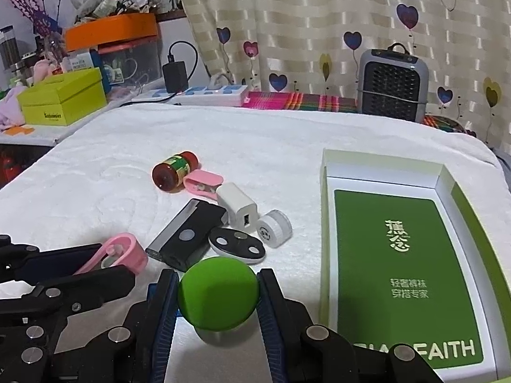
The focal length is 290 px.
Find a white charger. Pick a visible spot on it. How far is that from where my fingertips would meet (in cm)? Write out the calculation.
Where the fingertips would meet: pixel (216, 284), depth ≈ 12.9 cm
White charger: pixel (243, 212), depth ≈ 24.1 cm
Forward = object depth - fingertip depth = 24.1 - 12.9 = 11.2 cm
Right of the fingertips ≈ 2.3 cm
Down from the fingertips ≈ -2.9 cm
Total distance = √(forward² + right² + down²) = √(11.2² + 2.3² + (-2.9)²) = 11.8 cm
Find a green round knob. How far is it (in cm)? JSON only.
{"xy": [219, 289], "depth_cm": 10.7}
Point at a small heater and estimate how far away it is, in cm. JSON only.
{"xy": [392, 89], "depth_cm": 36.4}
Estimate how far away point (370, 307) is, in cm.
17.4
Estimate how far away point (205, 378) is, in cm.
15.7
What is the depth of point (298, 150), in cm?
35.5
